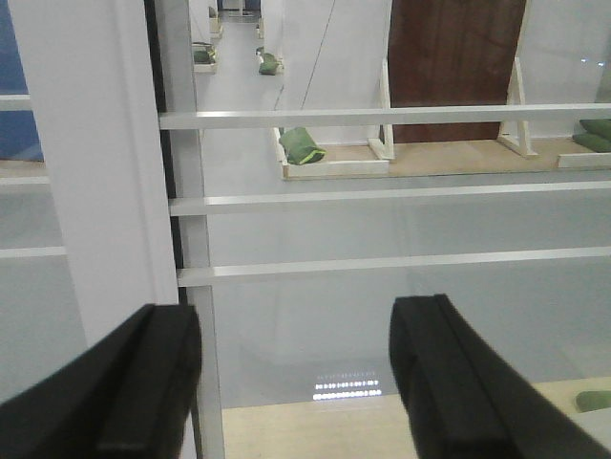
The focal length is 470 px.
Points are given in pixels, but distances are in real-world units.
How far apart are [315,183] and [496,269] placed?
0.183 metres

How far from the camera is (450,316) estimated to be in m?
0.102

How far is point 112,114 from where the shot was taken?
12.62 inches

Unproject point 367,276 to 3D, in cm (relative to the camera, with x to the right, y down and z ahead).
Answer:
(6.4, 6.0, 41.3)

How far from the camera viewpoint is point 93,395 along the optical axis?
0.079m

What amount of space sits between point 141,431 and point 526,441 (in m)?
0.059

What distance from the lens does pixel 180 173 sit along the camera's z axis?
0.358m

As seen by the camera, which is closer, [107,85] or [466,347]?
[466,347]

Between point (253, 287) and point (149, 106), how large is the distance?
18.0 centimetres

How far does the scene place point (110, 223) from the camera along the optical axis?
35.3 cm

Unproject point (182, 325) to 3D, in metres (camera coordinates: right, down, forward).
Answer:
(-0.024, 0.025, 0.103)

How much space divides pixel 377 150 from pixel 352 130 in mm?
27

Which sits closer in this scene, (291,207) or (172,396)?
(172,396)

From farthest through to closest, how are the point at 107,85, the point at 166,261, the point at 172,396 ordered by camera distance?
the point at 166,261, the point at 107,85, the point at 172,396

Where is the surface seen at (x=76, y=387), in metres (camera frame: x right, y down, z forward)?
(-0.036, 0.030, 0.080)

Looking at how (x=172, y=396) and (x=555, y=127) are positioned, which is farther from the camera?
(x=555, y=127)

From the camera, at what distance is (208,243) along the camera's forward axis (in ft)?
1.254

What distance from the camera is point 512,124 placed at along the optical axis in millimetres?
363

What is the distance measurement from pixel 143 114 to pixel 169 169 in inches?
1.88

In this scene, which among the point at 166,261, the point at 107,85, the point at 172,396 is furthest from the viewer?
the point at 166,261

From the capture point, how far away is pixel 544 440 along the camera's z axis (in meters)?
0.069

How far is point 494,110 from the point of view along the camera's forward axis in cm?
35.3

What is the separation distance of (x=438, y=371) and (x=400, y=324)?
0.056 feet
